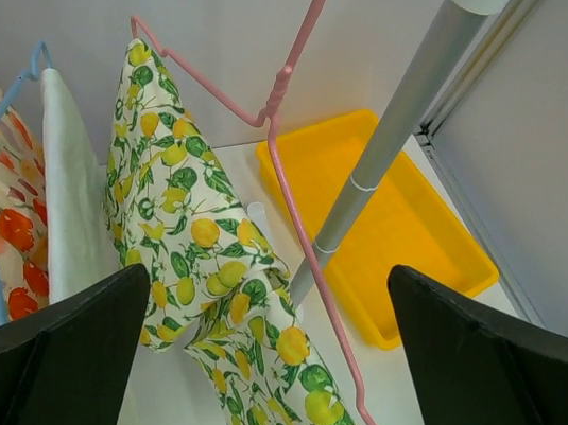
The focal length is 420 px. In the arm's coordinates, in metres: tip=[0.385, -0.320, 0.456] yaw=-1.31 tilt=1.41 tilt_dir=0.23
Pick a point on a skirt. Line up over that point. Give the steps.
Skirt: pixel (203, 241)
Where the gripper would land: (219, 381)
Offset right in the image ≈ -0.026 m
Offset up in the image ≈ 0.067 m
Image right, in the arm's axes = (cos(yaw), sin(yaw)) = (cos(-1.31), sin(-1.31)) = (0.258, -0.966)
Image up, in the arm's axes = (-sin(yaw), cos(yaw)) = (0.966, 0.258)
Move = offset right · image right + offset up · image up = -0.026 · (0.258, -0.966) + 0.067 · (0.966, 0.258) = (0.058, 0.042) m
New position = tip + move = (0.385, -0.320) + (0.058, 0.042) = (0.443, -0.278) m
Distance to move = √(0.058² + 0.042²) = 0.072 m
Lined up already (within 0.02 m)? 0.072 ≥ 0.02, so no
